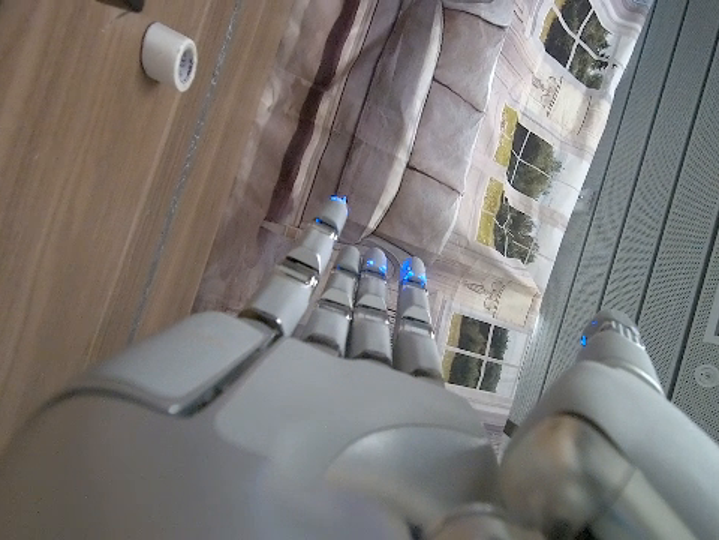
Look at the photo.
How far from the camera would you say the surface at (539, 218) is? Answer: about 0.860 meters
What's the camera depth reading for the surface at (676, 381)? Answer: about 1.063 meters
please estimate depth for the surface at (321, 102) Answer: about 0.712 meters
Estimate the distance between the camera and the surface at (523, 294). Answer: about 0.855 meters
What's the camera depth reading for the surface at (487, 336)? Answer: about 0.844 meters
